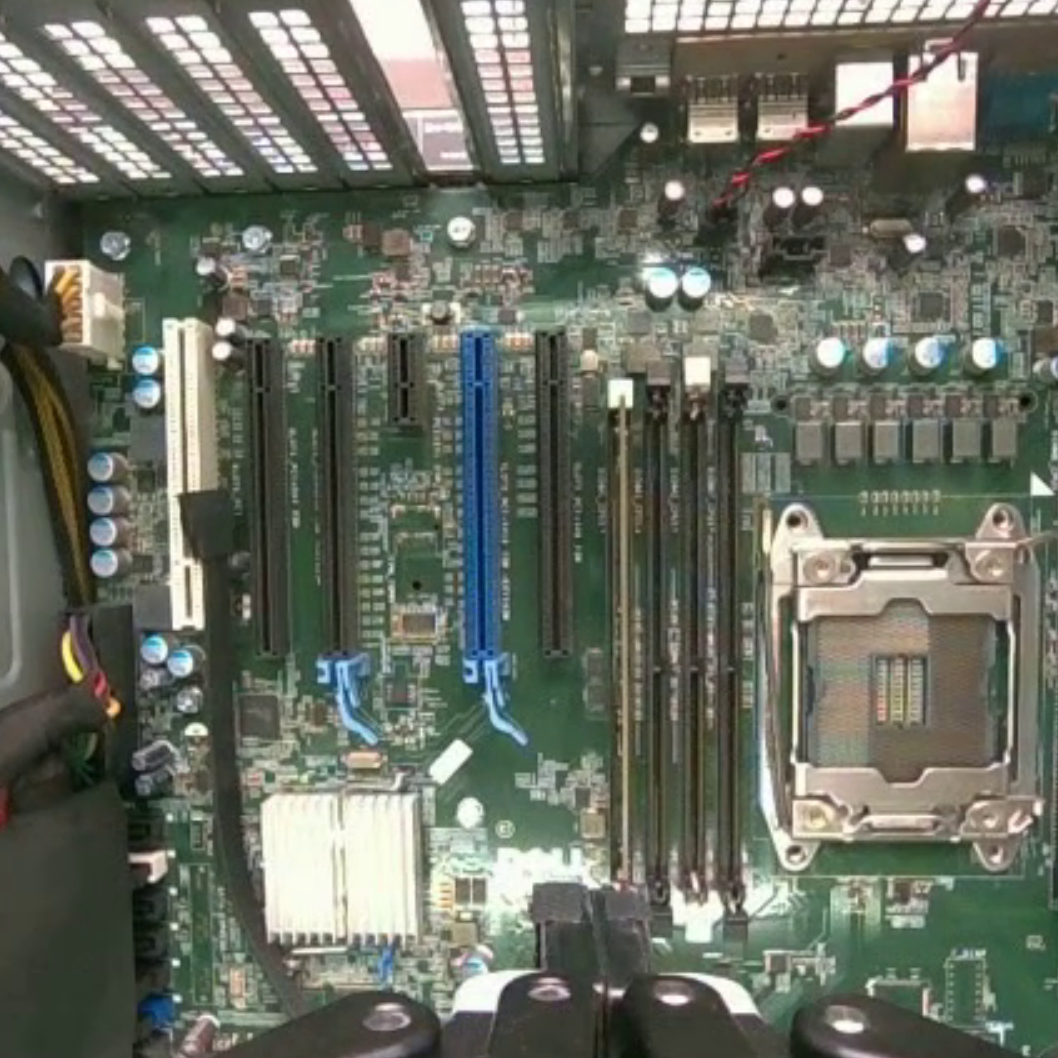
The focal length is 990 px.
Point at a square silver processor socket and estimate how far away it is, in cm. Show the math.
Location: (899, 689)
Edges: (900, 541), (900, 841)
Size in pixels = 841 - 541 = 300 px
Physical size ≈ 8.4 cm
Distance from the camera = focal length × physical size / size in pixels = 990 × 8.4 / 300 = 27.7 cm
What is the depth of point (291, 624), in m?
0.29
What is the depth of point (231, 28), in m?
0.19
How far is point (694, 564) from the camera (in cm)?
27.4
